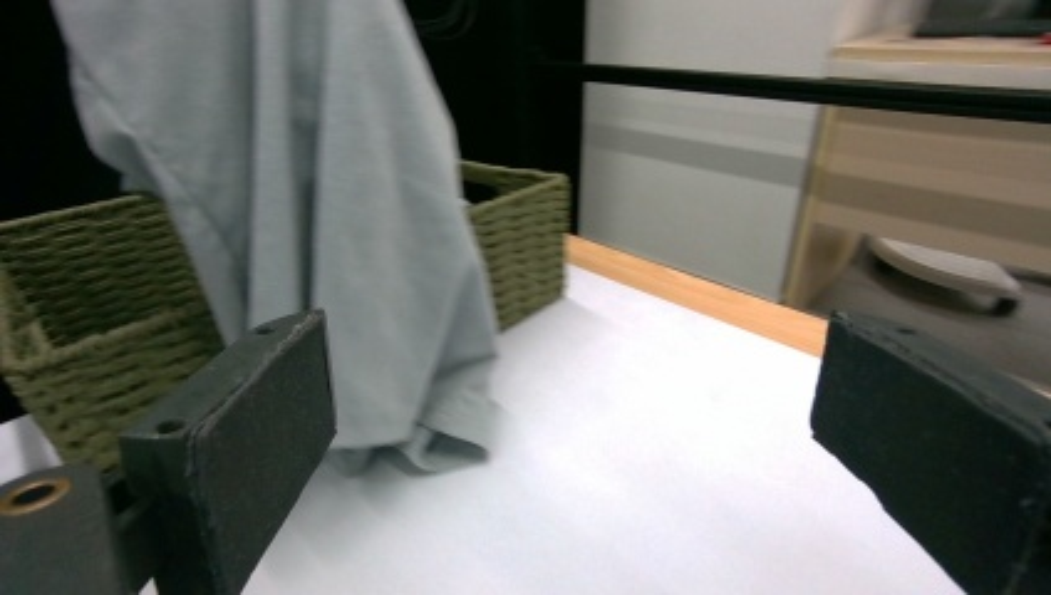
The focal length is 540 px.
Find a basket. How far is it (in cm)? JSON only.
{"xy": [516, 197], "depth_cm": 42.9}
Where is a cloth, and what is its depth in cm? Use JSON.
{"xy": [261, 105], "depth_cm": 26.4}
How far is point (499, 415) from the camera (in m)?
0.375
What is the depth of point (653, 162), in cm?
162.2
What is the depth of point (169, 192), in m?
0.268
